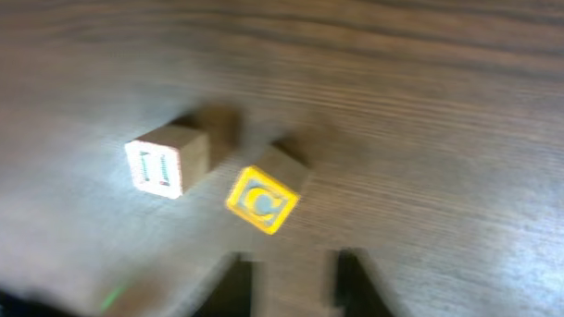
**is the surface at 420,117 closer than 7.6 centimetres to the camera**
no

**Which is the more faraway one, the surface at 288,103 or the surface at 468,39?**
the surface at 288,103

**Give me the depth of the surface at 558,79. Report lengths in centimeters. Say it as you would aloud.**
twelve centimetres

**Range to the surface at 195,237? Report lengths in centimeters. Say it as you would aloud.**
twenty-two centimetres

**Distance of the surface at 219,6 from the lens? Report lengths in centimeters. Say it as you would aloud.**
fifteen centimetres

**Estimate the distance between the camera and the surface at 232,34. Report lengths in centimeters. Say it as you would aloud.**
fifteen centimetres

